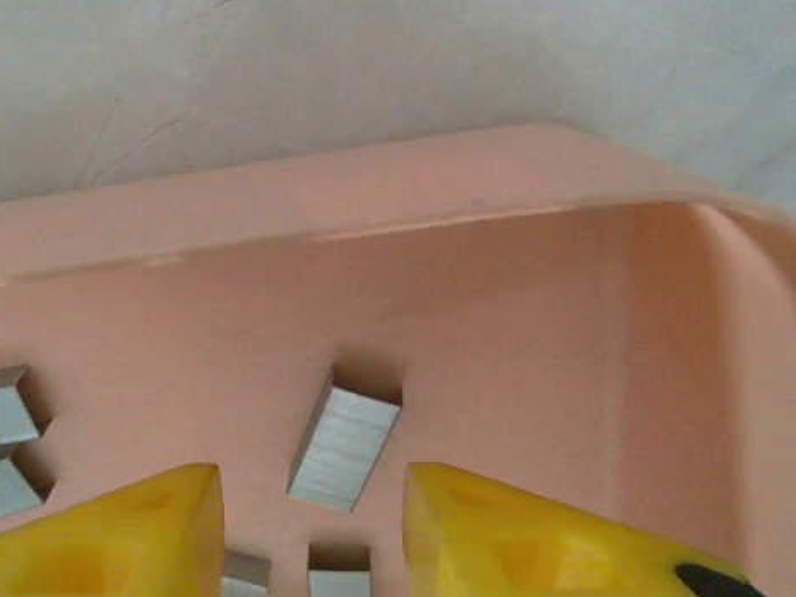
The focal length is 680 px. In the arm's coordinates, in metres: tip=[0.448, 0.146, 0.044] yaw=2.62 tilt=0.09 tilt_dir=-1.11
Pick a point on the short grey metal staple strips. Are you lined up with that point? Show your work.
Short grey metal staple strips: at (343, 442)
Spot straight below the gripper: (318, 406)
Gap right in the image ≈ 0.004 m
Gap up in the image ≈ -0.007 m
Image right, in the arm's axes = (cos(yaw), sin(yaw)) = (cos(2.62), sin(2.62)) = (-0.867, 0.498)
Image up, in the arm's axes = (-sin(yaw), cos(yaw)) = (-0.498, -0.867)
Move = gap right · image right + gap up · image up = 0.004 · (-0.867, 0.498) + (-0.007) · (-0.498, -0.867) = (0.000, 0.008) m
Goal = tip + move = (0.448, 0.146) + (0.000, 0.008) = (0.448, 0.154) m
Distance to move = √(0.000² + 0.008²) = 0.008 m
Lined up (within 0.02 m)? 0.008 < 0.02, so yes
